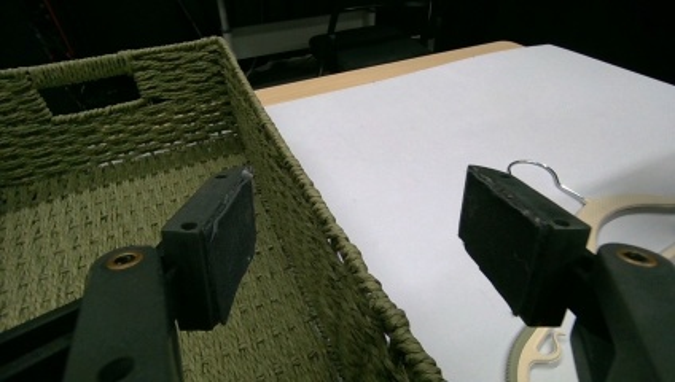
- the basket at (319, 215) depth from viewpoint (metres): 0.161
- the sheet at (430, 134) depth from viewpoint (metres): 0.426
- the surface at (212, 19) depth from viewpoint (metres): 1.708
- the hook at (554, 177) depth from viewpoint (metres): 0.363
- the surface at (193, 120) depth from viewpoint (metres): 0.386
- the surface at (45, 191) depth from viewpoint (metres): 0.345
